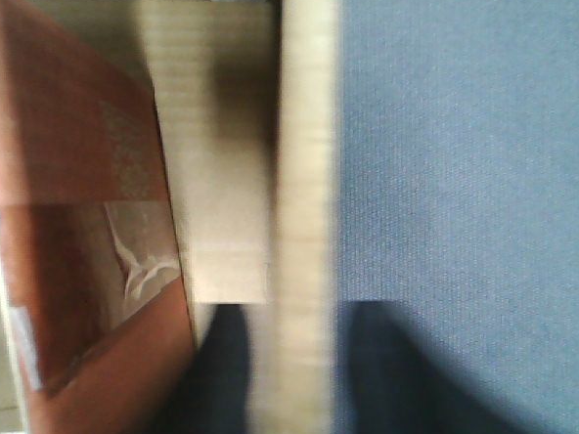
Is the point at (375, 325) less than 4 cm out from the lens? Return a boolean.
false
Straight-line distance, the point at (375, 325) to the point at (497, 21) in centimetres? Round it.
20
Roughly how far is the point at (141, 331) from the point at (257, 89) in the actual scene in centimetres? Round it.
13
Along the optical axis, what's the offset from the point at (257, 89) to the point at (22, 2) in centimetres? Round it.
-12
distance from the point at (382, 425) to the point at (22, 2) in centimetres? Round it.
12
